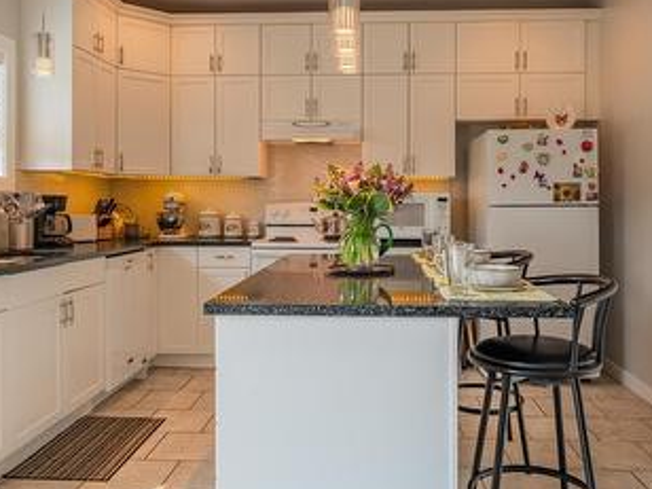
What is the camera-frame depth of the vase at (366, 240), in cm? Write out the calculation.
Edge pixels: (364, 215), (364, 269)
Actual size across the view ≈ 21.2 cm
Size in pixels = 269 - 215 = 54 px
Focal length ≈ 590 px
Distance from the camera = focal length * actual size / size in pixels = 590 * 21.2 / 54 = 231.6 cm
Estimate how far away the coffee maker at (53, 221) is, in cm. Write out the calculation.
Edge pixels: (53, 194), (53, 248)
Actual size across the view ≈ 33.2 cm
Size in pixels = 248 - 194 = 54 px
Distance from the camera = focal length * actual size / size in pixels = 590 * 33.2 / 54 = 362.7 cm
